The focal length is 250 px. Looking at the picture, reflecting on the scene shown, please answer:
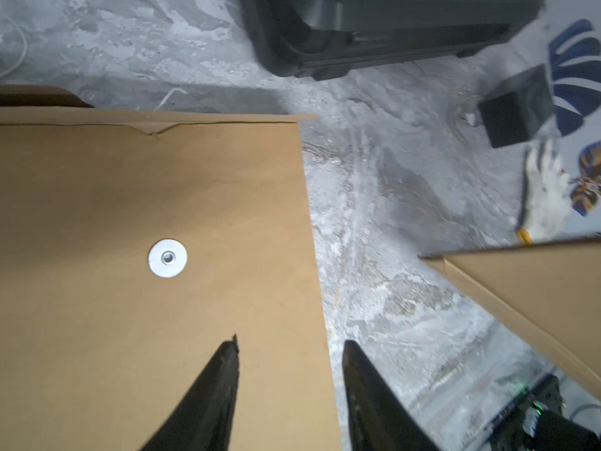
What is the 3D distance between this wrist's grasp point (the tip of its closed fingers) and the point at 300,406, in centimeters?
16.5

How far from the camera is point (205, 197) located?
0.185 m

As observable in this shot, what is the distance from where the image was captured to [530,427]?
39.5cm

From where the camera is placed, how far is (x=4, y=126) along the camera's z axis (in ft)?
0.431

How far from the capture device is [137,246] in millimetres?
164

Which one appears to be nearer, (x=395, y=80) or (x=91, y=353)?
(x=91, y=353)

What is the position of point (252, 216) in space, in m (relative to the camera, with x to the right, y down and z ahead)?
(-0.039, -0.008, 0.204)

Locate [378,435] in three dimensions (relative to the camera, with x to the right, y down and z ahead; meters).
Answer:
(0.019, 0.048, 0.065)

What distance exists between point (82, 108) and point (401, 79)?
307 millimetres

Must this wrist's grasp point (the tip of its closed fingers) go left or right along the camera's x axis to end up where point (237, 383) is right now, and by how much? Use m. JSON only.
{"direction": "left", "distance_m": 0.029}

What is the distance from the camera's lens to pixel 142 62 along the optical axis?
0.166 m

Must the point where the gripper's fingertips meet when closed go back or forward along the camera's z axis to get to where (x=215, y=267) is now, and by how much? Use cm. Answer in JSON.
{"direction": "forward", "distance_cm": 9.2}

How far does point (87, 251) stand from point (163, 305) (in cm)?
5.6

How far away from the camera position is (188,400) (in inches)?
2.71

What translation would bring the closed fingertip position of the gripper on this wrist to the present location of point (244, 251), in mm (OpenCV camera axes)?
(-41, -27, 103)

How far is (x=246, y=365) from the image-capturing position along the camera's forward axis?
203 millimetres

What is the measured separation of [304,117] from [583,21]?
2.249 feet

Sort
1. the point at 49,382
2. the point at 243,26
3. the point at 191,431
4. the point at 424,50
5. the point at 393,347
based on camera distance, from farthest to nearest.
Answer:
the point at 393,347
the point at 424,50
the point at 243,26
the point at 49,382
the point at 191,431

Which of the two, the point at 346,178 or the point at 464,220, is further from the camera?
the point at 464,220

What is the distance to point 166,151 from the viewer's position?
0.172 meters

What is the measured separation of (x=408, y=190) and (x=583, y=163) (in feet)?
1.726

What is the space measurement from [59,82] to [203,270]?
0.142m

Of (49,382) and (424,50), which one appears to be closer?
(49,382)

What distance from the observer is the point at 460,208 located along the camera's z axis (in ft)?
1.149

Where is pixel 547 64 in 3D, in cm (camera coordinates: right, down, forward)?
(54.0, -33.2, 55.8)

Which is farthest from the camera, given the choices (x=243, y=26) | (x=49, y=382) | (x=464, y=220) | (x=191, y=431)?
(x=464, y=220)

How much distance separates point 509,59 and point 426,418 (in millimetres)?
528
